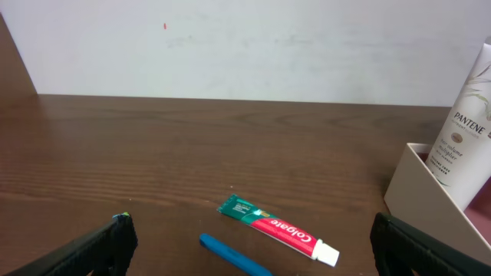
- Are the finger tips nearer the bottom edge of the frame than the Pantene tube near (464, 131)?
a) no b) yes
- b)
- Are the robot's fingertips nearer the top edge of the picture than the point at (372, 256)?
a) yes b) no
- a)
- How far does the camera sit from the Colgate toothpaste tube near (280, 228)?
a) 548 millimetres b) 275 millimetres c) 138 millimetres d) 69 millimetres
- b)
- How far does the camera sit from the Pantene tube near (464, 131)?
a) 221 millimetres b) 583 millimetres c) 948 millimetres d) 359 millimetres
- a)
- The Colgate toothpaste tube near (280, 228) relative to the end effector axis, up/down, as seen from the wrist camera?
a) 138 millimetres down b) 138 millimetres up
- a)
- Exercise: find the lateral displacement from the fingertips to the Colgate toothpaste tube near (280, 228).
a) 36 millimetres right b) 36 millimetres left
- a)
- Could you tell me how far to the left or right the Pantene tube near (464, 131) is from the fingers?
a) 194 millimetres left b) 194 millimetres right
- b)
